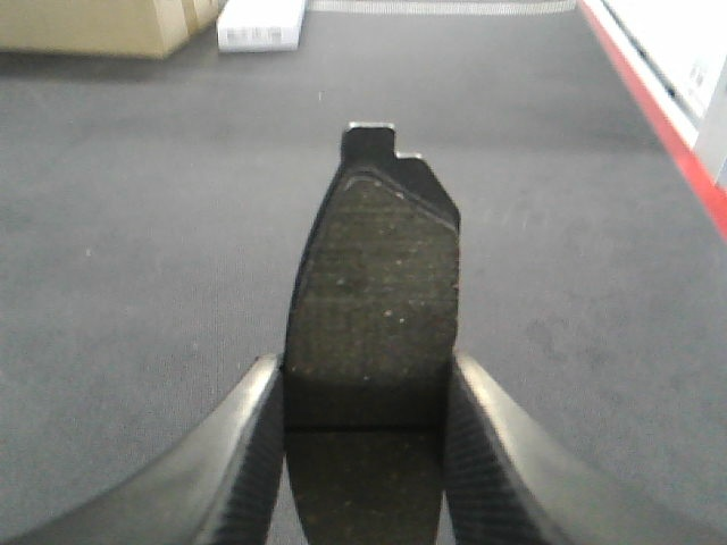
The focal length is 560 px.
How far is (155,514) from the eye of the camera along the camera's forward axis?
64 mm

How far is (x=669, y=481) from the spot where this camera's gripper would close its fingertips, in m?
0.316

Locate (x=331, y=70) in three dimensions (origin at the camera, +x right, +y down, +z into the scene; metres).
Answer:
(-0.053, -0.300, 0.918)

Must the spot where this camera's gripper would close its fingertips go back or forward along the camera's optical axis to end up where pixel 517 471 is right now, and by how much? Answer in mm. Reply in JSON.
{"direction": "back", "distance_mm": 44}

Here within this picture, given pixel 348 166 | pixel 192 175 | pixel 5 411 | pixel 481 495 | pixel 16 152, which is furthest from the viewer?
pixel 16 152

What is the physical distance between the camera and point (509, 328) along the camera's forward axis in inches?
17.84

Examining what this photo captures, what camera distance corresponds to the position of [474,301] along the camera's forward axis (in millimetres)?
479

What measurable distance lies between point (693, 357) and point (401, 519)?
384 millimetres

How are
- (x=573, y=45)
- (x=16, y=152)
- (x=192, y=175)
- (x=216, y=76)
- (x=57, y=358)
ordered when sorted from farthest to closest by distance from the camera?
(x=573, y=45)
(x=216, y=76)
(x=16, y=152)
(x=192, y=175)
(x=57, y=358)

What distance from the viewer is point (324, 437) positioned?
0.122 meters

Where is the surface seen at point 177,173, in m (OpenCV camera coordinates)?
(-0.219, -0.096, 0.665)

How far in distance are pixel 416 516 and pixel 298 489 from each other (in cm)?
2.7

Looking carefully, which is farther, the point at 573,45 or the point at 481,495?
the point at 573,45

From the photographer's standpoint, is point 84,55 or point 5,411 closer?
point 5,411

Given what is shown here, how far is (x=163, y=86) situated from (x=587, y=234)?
0.663m

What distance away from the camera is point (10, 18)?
98.0 centimetres

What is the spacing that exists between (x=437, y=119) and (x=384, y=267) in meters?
0.684

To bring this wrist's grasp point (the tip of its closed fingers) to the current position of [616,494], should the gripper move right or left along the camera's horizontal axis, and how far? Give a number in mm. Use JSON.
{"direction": "right", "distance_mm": 31}

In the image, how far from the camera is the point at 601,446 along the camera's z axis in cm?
37.0

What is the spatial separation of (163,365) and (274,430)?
35.8 centimetres

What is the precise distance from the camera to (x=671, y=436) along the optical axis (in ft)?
1.228

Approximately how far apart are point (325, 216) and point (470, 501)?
59 mm

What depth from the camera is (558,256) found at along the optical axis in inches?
20.78

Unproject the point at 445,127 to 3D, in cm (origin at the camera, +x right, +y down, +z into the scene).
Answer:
(10.9, -16.9, 74.7)

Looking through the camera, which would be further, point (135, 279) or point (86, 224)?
point (86, 224)

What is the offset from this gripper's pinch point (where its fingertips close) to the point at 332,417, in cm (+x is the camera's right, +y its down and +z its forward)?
(-0.7, 0.5, 0.0)

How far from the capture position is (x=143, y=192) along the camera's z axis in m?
0.632
